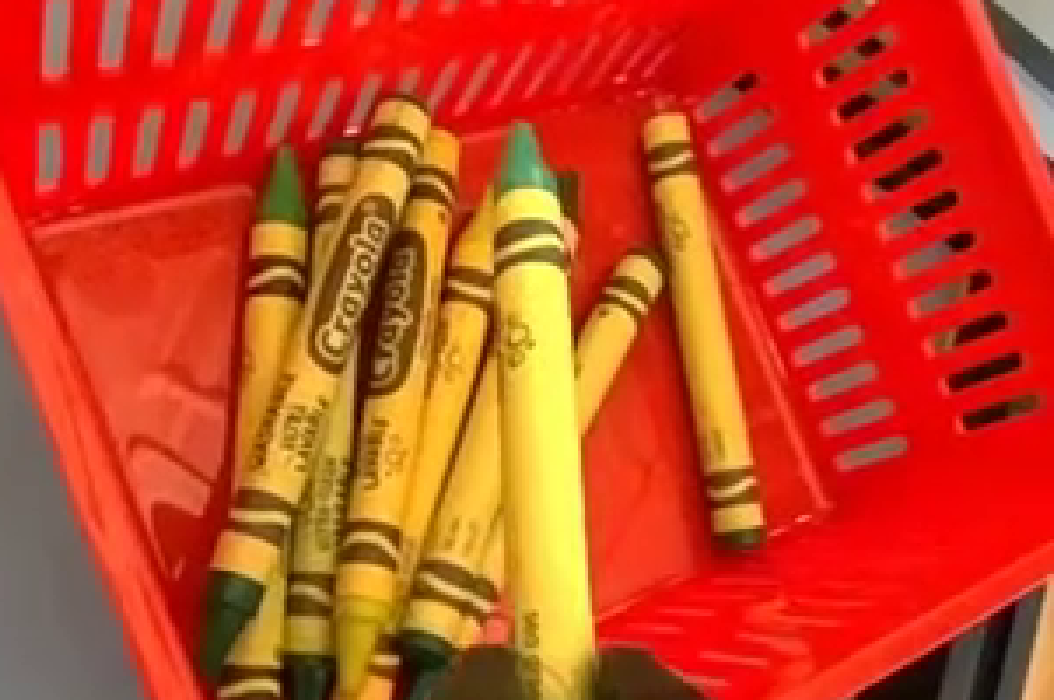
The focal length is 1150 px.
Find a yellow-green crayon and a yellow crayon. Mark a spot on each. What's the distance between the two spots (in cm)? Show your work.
Yellow-green crayon: pixel (674, 173), depth ≈ 20.6 cm
Yellow crayon: pixel (393, 365), depth ≈ 16.8 cm
Difference in the image plane ≈ 6.3 cm
Depth difference = 20.6 - 16.8 = 3.8 cm
Total distance = √(difference in the image plane² + depth difference²) = √(6.3² + 3.8²) = 7.4 cm
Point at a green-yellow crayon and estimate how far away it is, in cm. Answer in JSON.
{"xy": [313, 540], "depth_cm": 16.2}
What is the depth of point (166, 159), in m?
0.162
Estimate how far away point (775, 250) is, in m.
0.216
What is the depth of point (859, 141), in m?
0.196
